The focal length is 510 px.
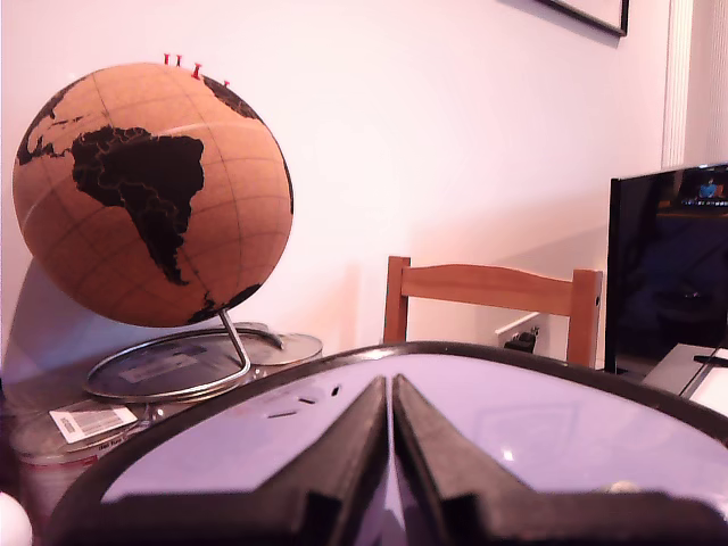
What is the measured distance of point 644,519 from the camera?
5.3cm

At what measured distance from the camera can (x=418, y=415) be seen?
0.347 feet

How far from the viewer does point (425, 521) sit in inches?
3.38

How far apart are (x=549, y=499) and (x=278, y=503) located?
30 millimetres

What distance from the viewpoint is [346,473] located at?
8.5 centimetres

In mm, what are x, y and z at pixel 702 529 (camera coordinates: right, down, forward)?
(33, 26, 51)

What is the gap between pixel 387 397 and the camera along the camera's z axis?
0.118m

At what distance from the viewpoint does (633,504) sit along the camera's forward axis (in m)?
0.055

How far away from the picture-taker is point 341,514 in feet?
0.244

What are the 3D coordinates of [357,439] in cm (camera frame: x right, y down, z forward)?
(-0.2, 3.2, 9.6)

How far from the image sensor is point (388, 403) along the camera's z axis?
0.381ft
